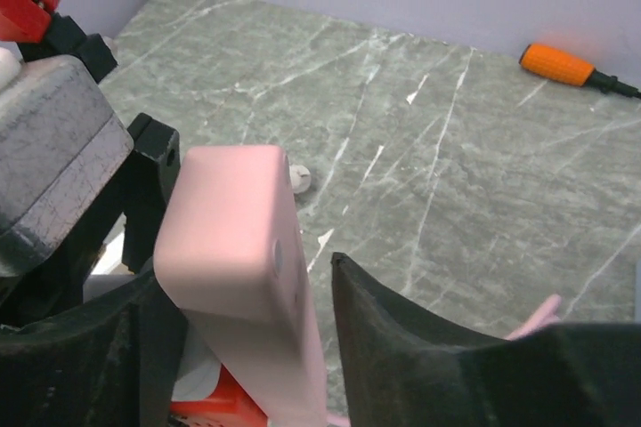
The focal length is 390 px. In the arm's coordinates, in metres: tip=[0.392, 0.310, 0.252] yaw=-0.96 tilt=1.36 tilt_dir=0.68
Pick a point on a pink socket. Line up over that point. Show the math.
Pink socket: pixel (234, 249)
Spot straight below the gripper: (261, 260)
Gap right in the picture: about 0.013 m (measured in the arm's xy plane; from this camera angle, the point appears left of the landing spot)
Gap up in the picture: about -0.019 m (measured in the arm's xy plane; from this camera angle, the point appears above the landing spot)
Picture right, in the arm's axes = (cos(yaw), sin(yaw)) = (cos(-0.96), sin(-0.96)) = (0.574, -0.819)
Picture up, in the arm's axes = (-sin(yaw), cos(yaw)) = (0.819, 0.574)
Move = gap right * picture right + gap up * picture up = 0.013 * (0.574, -0.819) + (-0.019) * (0.819, 0.574) = (-0.008, -0.022) m
Target = tip + move = (0.392, 0.310) + (-0.008, -0.022) = (0.384, 0.288) m
Length of the move = sqrt((-0.008)^2 + (-0.022)^2) = 0.023 m
Already lined up (within 0.02 m)? 0.023 >= 0.02, so no
